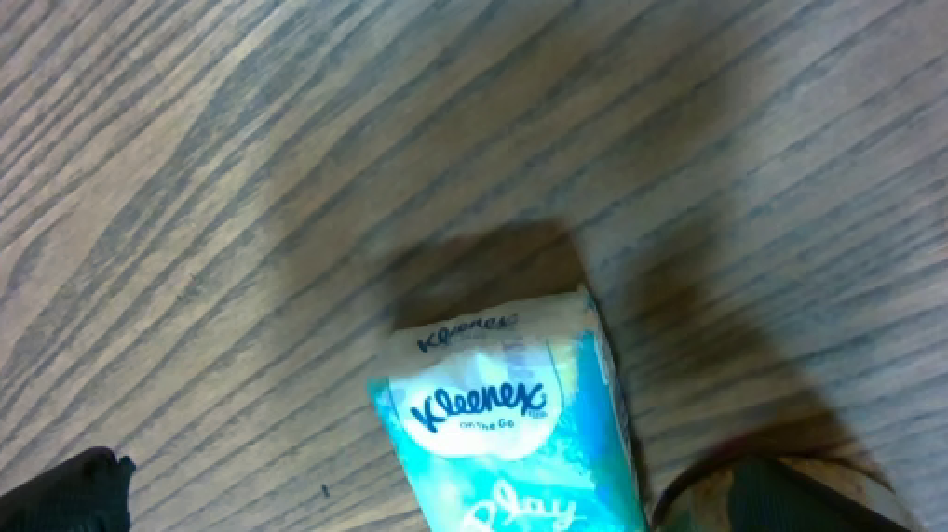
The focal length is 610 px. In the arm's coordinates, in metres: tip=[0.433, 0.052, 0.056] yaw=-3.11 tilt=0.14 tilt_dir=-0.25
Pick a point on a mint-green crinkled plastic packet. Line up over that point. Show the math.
Mint-green crinkled plastic packet: at (496, 387)
Spot straight below the gripper: (467, 358)
Gap right in the picture ≈ 0.007 m
Gap up in the picture ≈ -0.005 m
Picture right, in the arm's axes = (cos(yaw), sin(yaw)) = (cos(-3.11), sin(-3.11)) = (-1.000, -0.032)
Picture up, in the arm's axes = (-sin(yaw), cos(yaw)) = (0.032, -1.000)
Move = gap right · picture right + gap up · picture up = 0.007 · (-1.000, -0.032) + (-0.005) · (0.032, -1.000) = (-0.007, 0.005) m
Goal = tip + move = (0.433, 0.052) + (-0.007, 0.005) = (0.426, 0.057) m
Distance to move = √((-0.007)² + 0.005²) = 0.009 m
Lined up before the move (within 0.02 m)? 0.009 < 0.02, so yes
